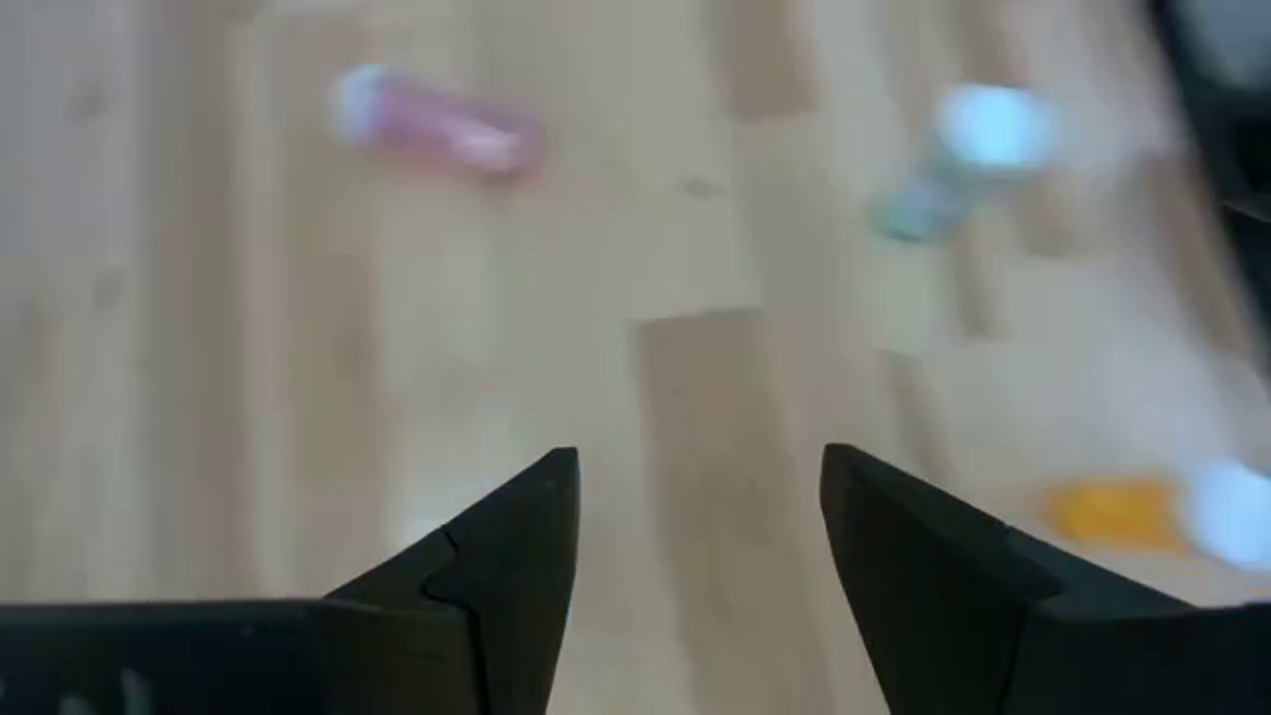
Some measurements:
If the pink bottle near (x=394, y=116) drifted to the left in the image, would it gain clearance from the white cap near (x=999, y=122)?
A) no B) yes
B) yes
If one sentence says the white cap near (x=999, y=122) is not left of centre and another says the white cap near (x=999, y=122) is not right of centre, which sentence is correct, the first or the second?
A) the second B) the first
B) the first
